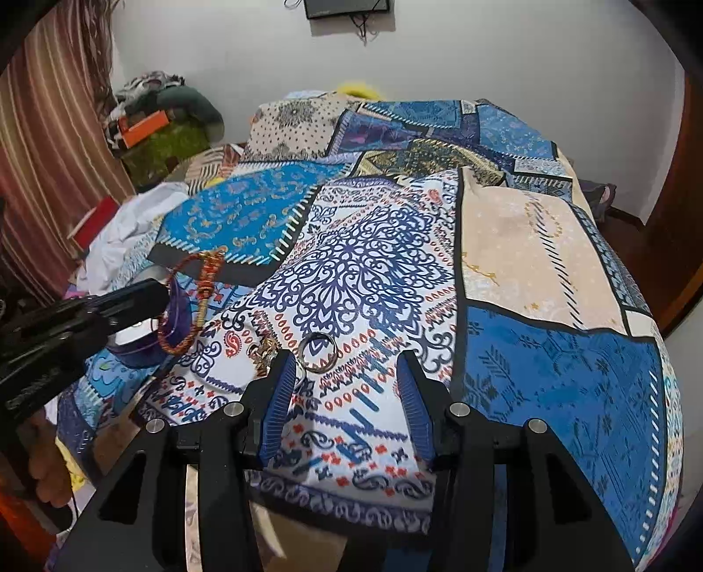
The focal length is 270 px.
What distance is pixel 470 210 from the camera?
21.9 centimetres

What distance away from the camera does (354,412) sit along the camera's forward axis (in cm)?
12.1

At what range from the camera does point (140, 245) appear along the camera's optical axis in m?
0.317

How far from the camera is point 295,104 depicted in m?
0.536

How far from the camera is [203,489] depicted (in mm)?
44

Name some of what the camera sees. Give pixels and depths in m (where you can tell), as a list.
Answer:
- bracelet (206, 281)
- pendant (264, 349): 0.153 m
- silver ring (319, 346)

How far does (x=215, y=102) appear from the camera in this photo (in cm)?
126.0

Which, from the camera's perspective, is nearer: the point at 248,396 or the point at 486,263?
the point at 248,396

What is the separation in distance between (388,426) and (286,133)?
60.4 centimetres

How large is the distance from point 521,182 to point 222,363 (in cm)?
52.4

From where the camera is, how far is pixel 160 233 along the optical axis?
1.012 ft

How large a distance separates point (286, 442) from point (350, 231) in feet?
0.485

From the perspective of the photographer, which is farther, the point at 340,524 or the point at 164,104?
the point at 164,104

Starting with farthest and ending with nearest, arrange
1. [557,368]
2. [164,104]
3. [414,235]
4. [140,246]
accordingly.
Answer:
[164,104] > [140,246] > [414,235] > [557,368]

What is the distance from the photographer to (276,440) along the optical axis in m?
0.076

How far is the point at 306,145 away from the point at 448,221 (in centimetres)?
43.1

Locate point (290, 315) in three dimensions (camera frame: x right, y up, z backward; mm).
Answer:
(-31, -15, -162)

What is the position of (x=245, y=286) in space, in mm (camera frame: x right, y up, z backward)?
(-88, 5, -237)
